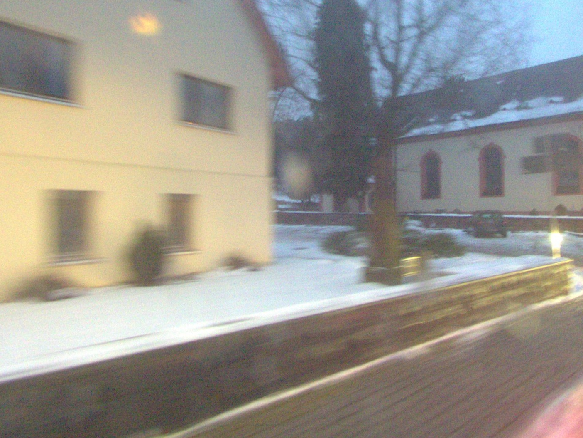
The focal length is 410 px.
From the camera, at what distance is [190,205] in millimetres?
9766

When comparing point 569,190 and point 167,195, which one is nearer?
point 167,195

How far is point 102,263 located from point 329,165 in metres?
28.2

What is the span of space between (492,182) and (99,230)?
33.9 m

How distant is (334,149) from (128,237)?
27.9 metres

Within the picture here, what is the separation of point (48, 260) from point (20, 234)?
606mm

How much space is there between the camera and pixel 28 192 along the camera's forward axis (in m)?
7.10

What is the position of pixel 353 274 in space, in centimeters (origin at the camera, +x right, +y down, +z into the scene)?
(135, 115, 894)

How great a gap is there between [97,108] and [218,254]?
400 centimetres

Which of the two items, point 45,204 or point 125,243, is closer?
point 45,204

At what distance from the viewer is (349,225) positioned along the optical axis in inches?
577

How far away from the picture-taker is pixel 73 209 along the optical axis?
7892mm

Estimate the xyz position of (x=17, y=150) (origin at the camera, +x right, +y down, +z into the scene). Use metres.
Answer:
(-4.55, -1.10, 7.01)

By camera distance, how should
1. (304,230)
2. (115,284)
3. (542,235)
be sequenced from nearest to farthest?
(115,284) < (542,235) < (304,230)

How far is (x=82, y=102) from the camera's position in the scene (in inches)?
306

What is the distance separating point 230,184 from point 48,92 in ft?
13.7

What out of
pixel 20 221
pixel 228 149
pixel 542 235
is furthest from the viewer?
pixel 542 235

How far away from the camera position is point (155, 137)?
883 centimetres

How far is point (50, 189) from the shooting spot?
7.58 meters

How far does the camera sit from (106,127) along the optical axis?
8.07 metres

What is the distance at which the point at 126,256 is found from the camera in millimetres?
8274

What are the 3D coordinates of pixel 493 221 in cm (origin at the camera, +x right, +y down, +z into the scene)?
(1057, 11, 2114)

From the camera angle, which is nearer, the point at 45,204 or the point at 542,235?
the point at 45,204
